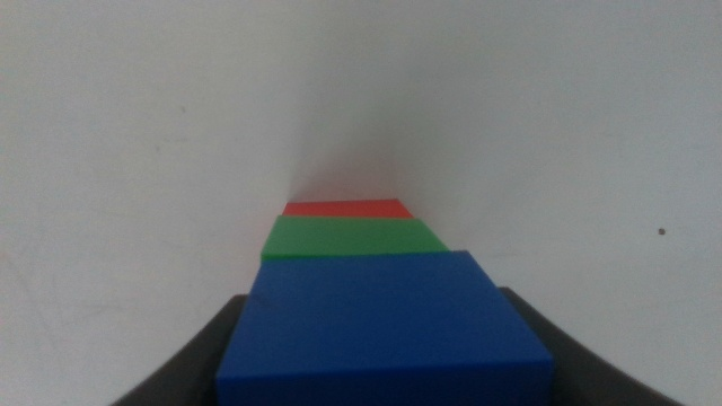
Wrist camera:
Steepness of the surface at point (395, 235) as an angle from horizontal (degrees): 75 deg
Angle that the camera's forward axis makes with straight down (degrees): 10 deg
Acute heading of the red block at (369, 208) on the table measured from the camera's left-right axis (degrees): 1 deg
